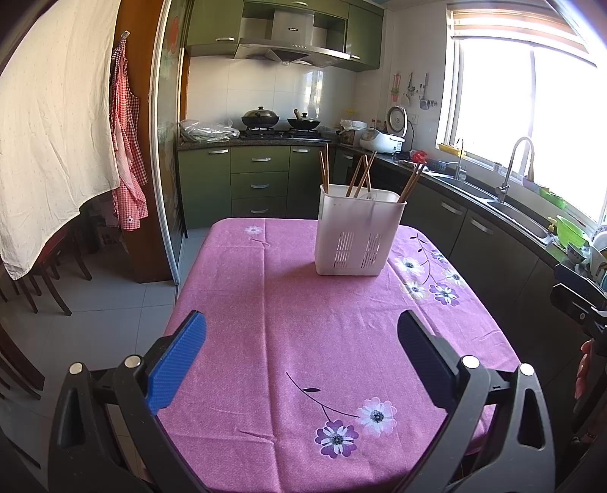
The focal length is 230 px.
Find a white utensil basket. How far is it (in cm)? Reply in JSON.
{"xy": [355, 230], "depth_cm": 38.3}
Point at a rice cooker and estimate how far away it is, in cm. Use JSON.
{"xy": [376, 141], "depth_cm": 149.1}
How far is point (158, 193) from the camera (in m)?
1.03
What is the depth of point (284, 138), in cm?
171.8
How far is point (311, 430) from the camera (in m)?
0.20
